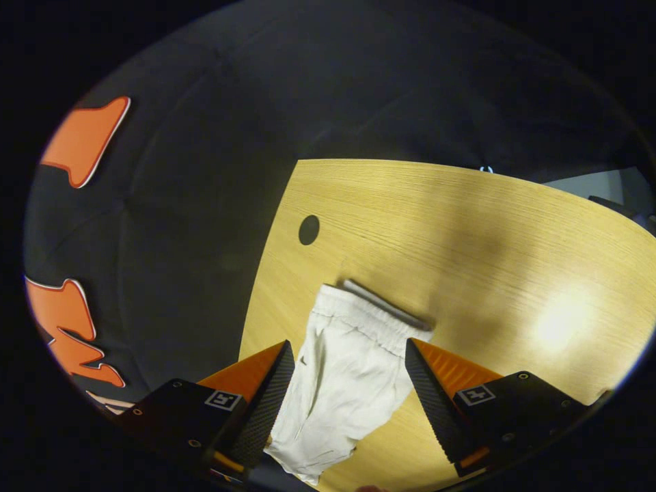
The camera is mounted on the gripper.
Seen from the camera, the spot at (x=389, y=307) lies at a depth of 0.231 m.
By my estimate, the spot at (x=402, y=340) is 0.199 m from the camera.
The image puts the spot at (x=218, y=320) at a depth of 0.440 m.
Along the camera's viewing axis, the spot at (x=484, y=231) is 0.177 m out.
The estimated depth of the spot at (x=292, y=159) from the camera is 0.459 m.
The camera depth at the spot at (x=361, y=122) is 0.444 m.
